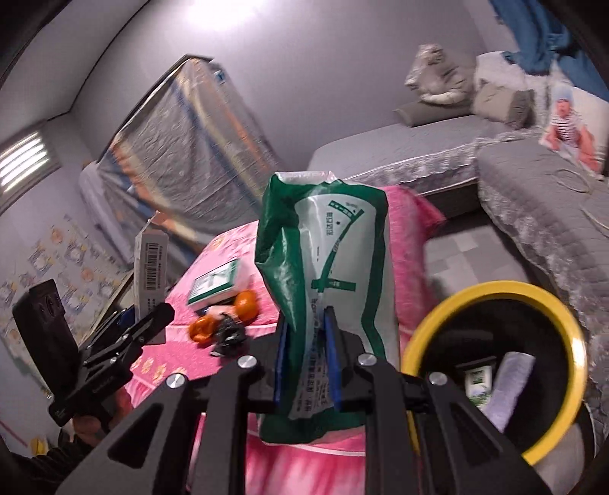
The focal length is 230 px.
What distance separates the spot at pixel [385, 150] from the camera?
approx. 1.157 meters
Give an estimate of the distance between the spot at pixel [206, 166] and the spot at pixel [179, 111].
approx. 0.483 meters
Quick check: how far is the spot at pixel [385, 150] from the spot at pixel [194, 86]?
approx. 1.305 meters
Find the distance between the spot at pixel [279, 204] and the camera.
approx. 0.130 meters
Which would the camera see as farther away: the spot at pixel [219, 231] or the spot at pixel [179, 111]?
the spot at pixel [219, 231]
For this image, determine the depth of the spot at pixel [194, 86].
approx. 1.107 meters
